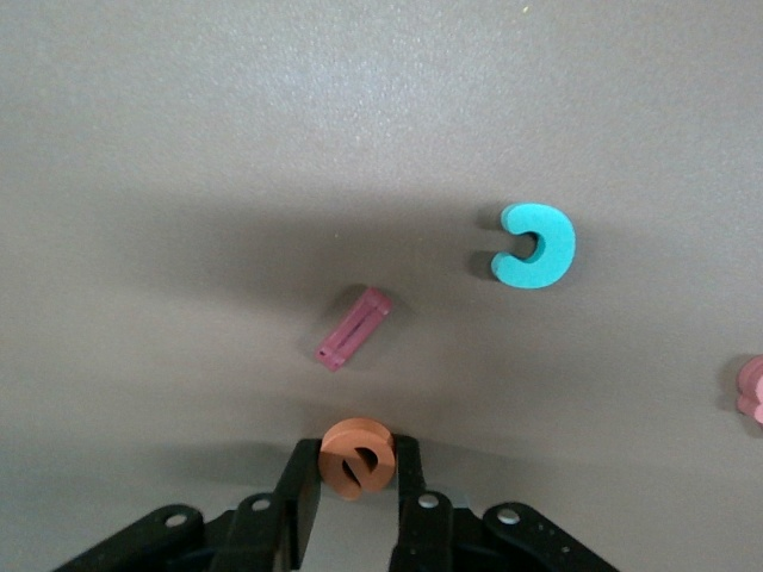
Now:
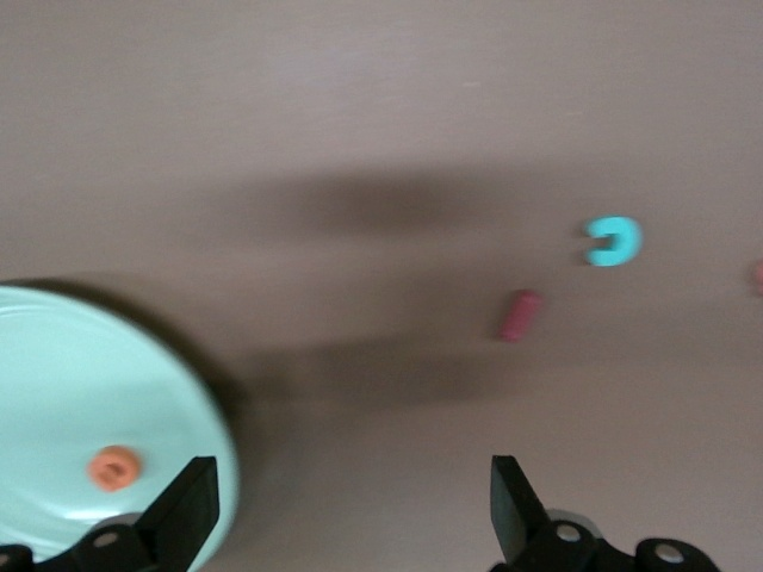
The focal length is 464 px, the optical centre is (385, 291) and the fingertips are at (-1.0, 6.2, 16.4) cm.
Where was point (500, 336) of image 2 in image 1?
[314, 351]
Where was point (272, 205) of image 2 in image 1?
out of view
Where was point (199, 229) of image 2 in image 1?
out of view
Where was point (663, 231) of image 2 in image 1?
[611, 249]
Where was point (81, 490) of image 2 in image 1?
out of view
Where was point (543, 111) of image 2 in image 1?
out of view
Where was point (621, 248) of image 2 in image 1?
[539, 260]
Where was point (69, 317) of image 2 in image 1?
out of view
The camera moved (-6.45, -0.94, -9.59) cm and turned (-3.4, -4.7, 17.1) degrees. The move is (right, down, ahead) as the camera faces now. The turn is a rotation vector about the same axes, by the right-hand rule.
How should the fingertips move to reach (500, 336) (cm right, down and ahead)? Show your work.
Match in image 1: (314, 351)
Lens distortion: small
Without the rotation = (314, 351) rotated by (3.4, 4.7, -17.1) degrees = (369, 336)
Parallax in x = 369 - 500 = -131 px
Pixels from centre = 369 - 385 = -16 px
Depth = (focal length * move right - pixels from centre * move ahead) / parallax = (464 * (-6.45) - (-16) * (-9.59)) / (-131) = (-2992.8 - 153.44) / (-131) = -3146.24 / (-131) = 24.0 cm
Right of the camera = (x - centre x) * depth / focal length = (500 - 385) * 24.0 / 464 = 5.9 cm
Down from the camera = (y - centre y) * depth / focal length = (336 - 291) * 24.0 / 464 = 2.3 cm
From the fingertips = (right, down, depth) - fingertips = (5.9, 2.3, 24.0) - (-1.0, 6.2, 16.4) = (6.9, -3.9, 7.6) cm
Between the fingers? no
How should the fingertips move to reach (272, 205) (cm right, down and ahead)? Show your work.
Match in image 1: out of view, so can't triangulate
Estimated depth: about 21.8 cm
Right of the camera = (x - centre x) * depth / focal length = (272 - 385) * 21.8 / 464 = -5.3 cm
Down from the camera = (y - centre y) * depth / focal length = (205 - 291) * 21.8 / 464 = -4.0 cm
From the fingertips = (right, down, depth) - fingertips = (-5.3, -4.0, 21.8) - (-1.0, 6.2, 16.4) = (-4.3, -10.2, 5.4) cm
Between the fingers? no
